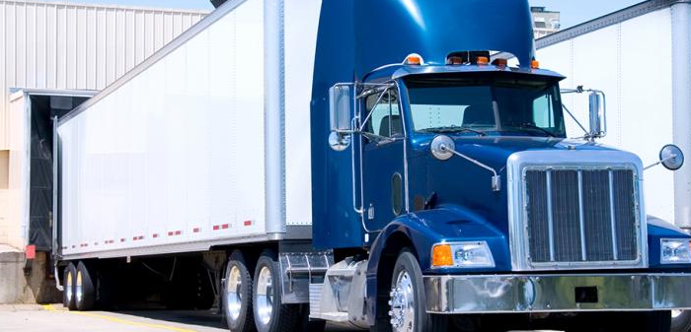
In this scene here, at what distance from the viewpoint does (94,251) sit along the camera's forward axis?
25493mm

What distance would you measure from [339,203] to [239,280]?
327cm

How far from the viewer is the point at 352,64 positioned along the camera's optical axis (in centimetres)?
1348

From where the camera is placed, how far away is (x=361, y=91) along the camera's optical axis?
1311 centimetres

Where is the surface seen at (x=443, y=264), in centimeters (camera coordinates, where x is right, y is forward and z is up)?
(80, 1044, -81)

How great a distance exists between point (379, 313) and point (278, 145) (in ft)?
12.1

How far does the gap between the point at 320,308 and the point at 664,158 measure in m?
4.18

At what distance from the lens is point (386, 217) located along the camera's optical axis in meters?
12.7

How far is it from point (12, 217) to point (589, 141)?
23836 millimetres

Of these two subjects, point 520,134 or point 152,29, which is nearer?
point 520,134

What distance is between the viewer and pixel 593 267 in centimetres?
1068

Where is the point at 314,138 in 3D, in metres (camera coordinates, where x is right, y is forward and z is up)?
(-0.36, 14.63, 0.32)

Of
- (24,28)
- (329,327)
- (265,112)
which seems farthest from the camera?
(24,28)

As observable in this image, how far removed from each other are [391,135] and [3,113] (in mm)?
23436

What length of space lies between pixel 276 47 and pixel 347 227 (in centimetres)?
267

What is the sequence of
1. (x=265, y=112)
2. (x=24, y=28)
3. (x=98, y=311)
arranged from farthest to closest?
(x=24, y=28)
(x=98, y=311)
(x=265, y=112)

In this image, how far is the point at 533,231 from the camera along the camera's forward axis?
34.9ft

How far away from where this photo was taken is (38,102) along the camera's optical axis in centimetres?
3007

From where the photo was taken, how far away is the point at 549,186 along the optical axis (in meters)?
10.8

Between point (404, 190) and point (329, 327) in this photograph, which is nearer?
point (404, 190)

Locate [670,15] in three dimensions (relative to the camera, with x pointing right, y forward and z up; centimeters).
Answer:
(396, 1560, 184)

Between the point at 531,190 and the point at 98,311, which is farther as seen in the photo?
the point at 98,311

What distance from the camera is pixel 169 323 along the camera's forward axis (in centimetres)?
2084
